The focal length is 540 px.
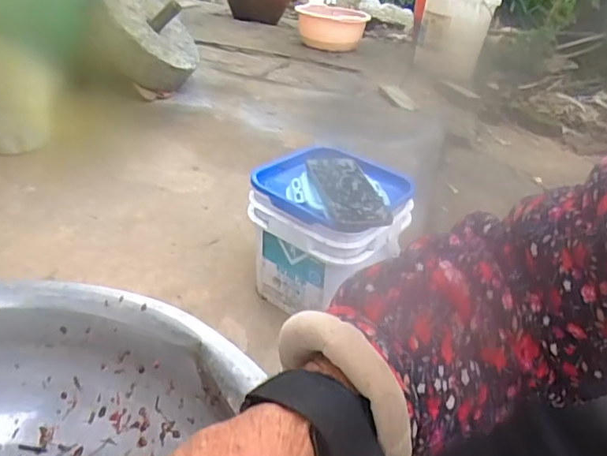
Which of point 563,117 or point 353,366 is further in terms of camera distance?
point 563,117

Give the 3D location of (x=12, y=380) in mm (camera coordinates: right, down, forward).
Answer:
(-330, 173, 630)

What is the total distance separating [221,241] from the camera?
40.19 inches

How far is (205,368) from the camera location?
570 mm

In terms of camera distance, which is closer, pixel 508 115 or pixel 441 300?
pixel 441 300

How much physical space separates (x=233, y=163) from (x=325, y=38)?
130.1 centimetres

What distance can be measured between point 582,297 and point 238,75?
1764 millimetres

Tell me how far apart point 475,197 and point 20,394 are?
1174mm

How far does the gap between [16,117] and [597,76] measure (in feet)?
7.763

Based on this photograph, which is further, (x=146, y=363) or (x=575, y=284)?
(x=146, y=363)

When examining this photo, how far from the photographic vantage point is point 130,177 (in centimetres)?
118.4

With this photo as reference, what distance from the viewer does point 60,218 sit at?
40.20 inches

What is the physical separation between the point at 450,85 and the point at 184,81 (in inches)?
44.83

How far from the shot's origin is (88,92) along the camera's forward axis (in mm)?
1391

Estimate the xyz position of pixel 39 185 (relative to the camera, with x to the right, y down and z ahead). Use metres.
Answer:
(-0.530, -0.087, 1.107)

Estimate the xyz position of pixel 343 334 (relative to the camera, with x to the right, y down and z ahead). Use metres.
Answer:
(0.018, 0.046, 0.238)

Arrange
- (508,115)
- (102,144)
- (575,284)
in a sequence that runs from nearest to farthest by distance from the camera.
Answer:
(575,284), (102,144), (508,115)

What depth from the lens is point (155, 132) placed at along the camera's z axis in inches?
54.75

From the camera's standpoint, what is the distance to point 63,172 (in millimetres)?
1150

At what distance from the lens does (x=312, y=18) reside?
2359 millimetres

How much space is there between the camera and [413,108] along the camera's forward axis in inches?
72.09

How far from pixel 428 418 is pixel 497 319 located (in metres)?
0.064

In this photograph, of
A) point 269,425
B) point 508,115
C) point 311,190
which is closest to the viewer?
point 269,425
